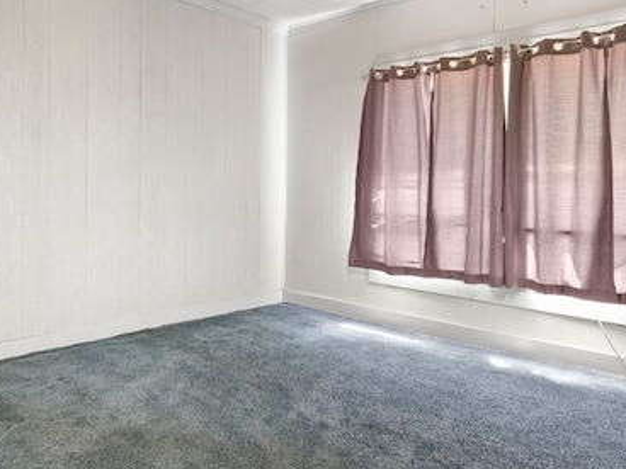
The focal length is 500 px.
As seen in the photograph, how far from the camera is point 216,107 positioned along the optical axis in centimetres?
389

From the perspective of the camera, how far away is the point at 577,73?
2887mm

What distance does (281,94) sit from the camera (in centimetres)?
445

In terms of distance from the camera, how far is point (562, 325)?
10.2 ft

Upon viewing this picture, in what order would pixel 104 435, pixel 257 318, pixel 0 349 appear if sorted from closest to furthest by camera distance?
pixel 104 435
pixel 0 349
pixel 257 318

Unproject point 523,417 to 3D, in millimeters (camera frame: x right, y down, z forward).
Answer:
(935, 808, 2358)

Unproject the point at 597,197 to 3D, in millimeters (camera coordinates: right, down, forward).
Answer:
(1576, -215, 2847)

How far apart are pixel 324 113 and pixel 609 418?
289 cm

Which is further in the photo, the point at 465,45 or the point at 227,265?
the point at 227,265

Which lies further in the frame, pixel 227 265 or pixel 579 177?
pixel 227 265

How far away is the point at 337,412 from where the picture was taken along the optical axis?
2326 mm

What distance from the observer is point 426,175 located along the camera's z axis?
358cm

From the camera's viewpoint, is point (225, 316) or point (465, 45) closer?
point (465, 45)

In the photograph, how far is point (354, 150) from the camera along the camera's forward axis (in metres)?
4.02

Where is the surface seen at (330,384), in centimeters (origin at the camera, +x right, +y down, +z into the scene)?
(9, 77, 265)

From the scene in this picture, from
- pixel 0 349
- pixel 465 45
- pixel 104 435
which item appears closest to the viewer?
pixel 104 435

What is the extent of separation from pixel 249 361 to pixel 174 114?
1.86 meters

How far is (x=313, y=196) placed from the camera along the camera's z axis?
4313 mm

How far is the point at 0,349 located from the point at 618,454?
305 cm

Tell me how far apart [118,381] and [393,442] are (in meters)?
1.43

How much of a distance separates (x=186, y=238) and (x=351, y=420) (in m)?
2.04

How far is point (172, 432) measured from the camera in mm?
2070

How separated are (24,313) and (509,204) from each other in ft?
9.87
